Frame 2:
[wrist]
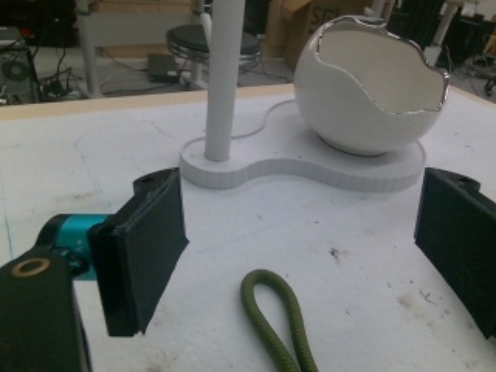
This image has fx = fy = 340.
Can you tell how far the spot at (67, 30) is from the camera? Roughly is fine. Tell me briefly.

Depth: 2.3 m.

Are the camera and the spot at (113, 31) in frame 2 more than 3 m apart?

no

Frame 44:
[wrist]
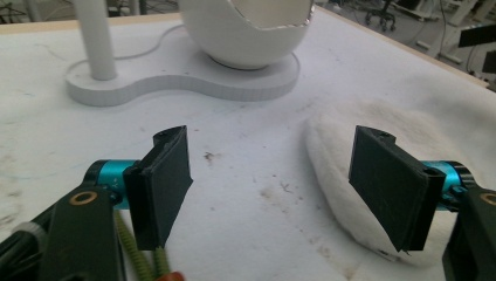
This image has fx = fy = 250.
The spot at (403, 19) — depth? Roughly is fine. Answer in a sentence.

The camera is 3.7 m from the spot at (403, 19).

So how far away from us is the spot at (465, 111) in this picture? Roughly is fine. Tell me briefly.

Estimated at 0.4 m.

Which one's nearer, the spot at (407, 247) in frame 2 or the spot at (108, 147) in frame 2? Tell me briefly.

the spot at (407, 247) in frame 2

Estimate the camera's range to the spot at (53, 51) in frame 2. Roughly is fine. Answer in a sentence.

It's 2.2 m away.

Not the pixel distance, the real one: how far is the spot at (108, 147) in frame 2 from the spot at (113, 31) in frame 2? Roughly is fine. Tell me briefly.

1.6 m or so.

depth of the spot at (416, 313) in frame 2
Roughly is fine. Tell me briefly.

Depth: 0.2 m.

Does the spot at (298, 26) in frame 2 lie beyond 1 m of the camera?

yes

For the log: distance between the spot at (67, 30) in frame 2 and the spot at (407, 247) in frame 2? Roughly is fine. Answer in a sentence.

I get 2.6 m.

